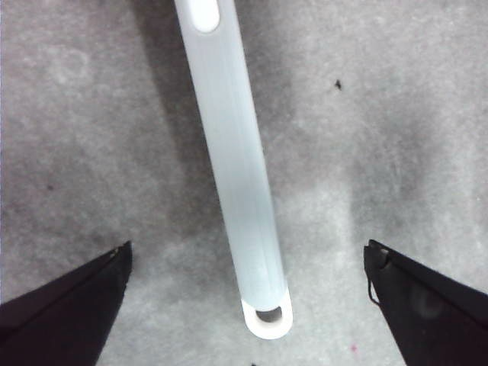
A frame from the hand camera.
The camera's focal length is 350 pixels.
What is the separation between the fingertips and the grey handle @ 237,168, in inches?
1.4

